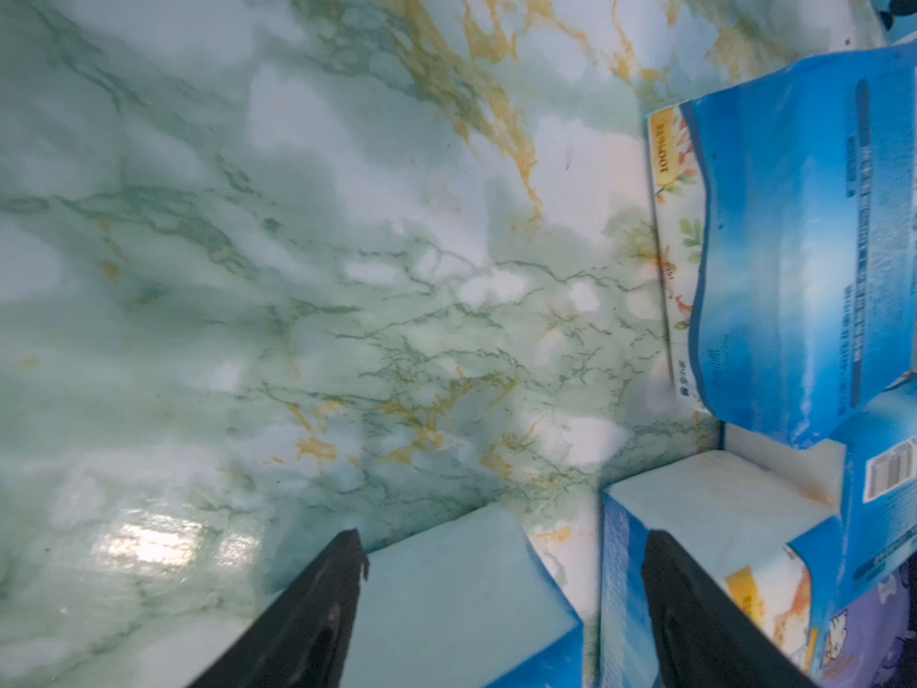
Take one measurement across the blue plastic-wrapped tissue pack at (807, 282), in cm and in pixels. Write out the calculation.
Real size ≈ 13.2 cm
Opposite edges: (787, 68), (823, 439)
Size in pixels = √((823 − 787)² + (439 − 68)²) = 373 px
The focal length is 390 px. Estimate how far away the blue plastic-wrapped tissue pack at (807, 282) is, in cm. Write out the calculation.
Distance = focal length × real size / size in pixels = 390 × 13.2 / 373 = 13.8 cm
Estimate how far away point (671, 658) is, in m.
0.079
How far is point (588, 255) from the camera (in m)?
0.176
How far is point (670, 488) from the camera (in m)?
0.195
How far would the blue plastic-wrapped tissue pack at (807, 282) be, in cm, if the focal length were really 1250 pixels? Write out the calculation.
Distance = focal length × real size / size in pixels = 1250 × 13.2 / 373 = 44.2 cm
